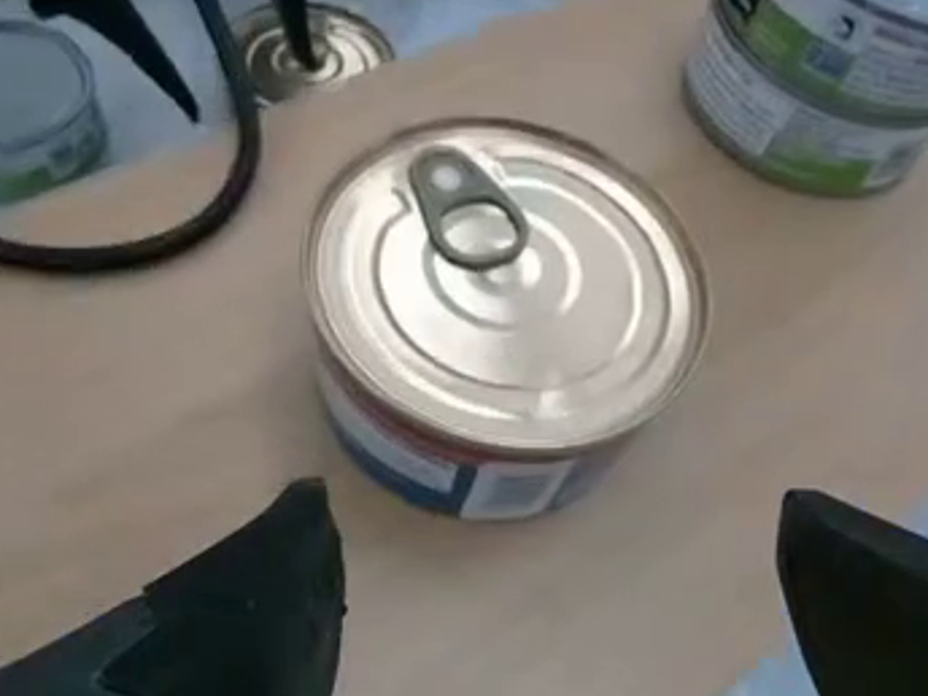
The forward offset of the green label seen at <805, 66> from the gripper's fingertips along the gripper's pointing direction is 15.7 centimetres.
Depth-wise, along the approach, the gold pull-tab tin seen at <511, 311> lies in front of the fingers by 7.4 centimetres.
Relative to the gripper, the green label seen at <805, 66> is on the right.
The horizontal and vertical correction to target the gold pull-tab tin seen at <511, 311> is 0.7 centimetres to the left and 0.5 centimetres up.
